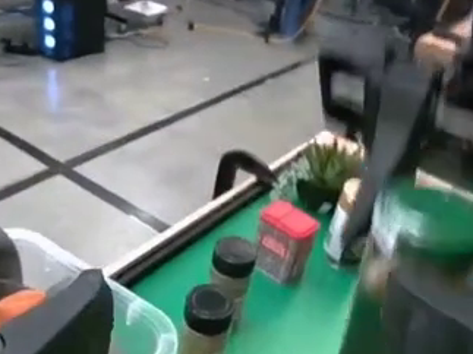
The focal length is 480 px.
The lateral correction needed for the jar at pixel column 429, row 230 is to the right.
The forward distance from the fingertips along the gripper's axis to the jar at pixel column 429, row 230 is 7.0 cm.
